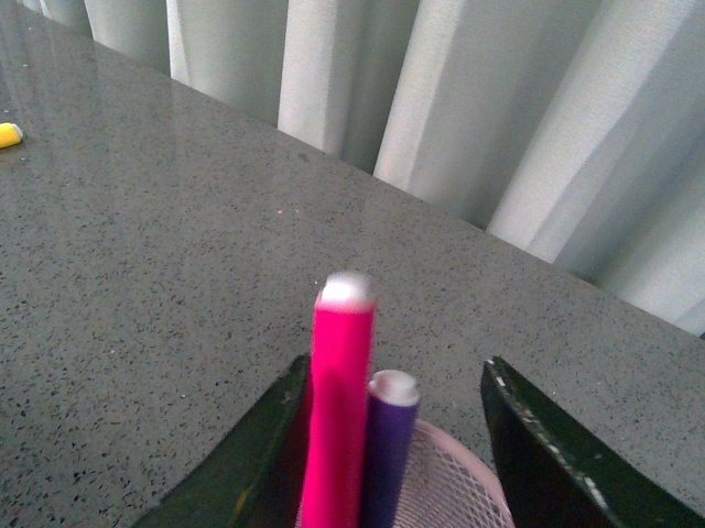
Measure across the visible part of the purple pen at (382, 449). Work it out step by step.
True size ≈ 1.0 cm
Edges: (366, 448), (407, 451)
Apparent size = √((407 − 366)² + (451 − 448)²) = 41 px
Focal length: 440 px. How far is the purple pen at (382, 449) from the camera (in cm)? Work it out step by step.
Distance from the camera = focal length × true size ÷ apparent size = 440 × 1.0 ÷ 41 = 10.7 cm
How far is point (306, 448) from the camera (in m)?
0.09
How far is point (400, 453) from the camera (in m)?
0.11
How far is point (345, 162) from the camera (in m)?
0.43
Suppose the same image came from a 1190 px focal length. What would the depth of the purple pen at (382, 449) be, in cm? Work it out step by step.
Distance from the camera = focal length × true size ÷ apparent size = 1190 × 1.0 ÷ 41 = 29.0 cm
